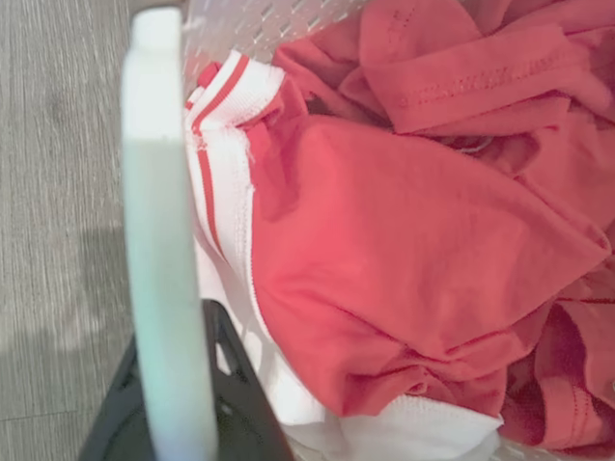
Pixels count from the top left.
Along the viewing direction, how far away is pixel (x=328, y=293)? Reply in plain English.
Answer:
The range from the camera to pixel (x=328, y=293) is 16.9cm.
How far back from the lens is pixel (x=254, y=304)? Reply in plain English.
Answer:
Pixel (x=254, y=304) is at a depth of 16.2cm.
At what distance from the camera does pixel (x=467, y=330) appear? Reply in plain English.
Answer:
The camera sees pixel (x=467, y=330) at a depth of 18.5cm.
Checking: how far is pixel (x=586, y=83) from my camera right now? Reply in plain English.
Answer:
The camera's distance to pixel (x=586, y=83) comes out to 18.2cm.
